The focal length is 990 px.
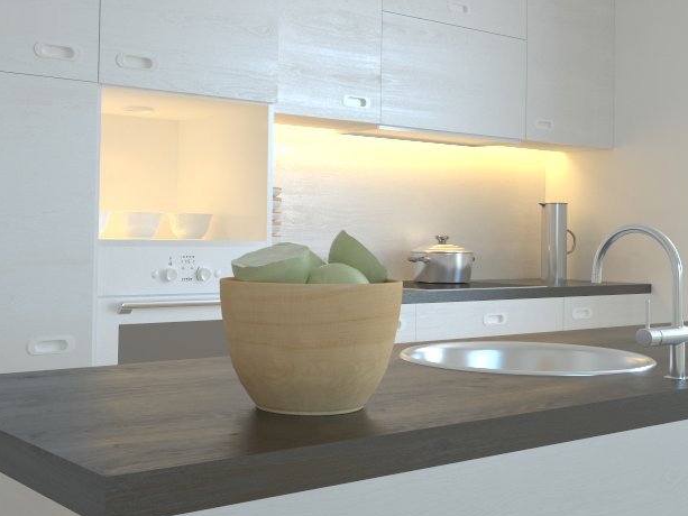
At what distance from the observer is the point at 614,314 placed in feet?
13.7

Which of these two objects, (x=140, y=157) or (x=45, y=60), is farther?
(x=140, y=157)

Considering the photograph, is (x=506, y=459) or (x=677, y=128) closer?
(x=506, y=459)

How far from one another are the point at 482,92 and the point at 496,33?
0.86 feet

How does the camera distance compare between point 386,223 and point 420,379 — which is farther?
point 386,223

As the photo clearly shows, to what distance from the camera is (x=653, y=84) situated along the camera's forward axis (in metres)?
4.32

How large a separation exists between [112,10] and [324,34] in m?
0.93

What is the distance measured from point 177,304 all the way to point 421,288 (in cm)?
104

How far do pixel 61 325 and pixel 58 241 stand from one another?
0.22 meters

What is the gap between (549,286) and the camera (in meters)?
3.97

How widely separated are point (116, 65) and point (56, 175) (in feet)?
1.16

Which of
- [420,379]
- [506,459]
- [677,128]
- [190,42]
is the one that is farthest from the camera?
[677,128]

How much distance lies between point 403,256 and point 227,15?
5.19 ft

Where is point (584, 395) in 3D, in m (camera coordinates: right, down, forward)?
(0.29, 0.17, 1.23)

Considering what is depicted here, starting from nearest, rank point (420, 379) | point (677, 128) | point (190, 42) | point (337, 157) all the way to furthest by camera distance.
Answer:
point (420, 379) → point (190, 42) → point (337, 157) → point (677, 128)

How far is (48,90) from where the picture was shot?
8.54ft

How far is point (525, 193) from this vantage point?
185 inches

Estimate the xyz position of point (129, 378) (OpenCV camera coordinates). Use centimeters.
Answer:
(-28, 16, 131)

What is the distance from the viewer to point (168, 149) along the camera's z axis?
3.49 meters

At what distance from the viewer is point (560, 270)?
449 centimetres

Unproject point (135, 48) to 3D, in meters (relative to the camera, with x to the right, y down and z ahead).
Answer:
(-0.59, -0.59, 2.76)

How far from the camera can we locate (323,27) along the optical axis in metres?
3.43

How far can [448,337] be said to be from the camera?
140 inches
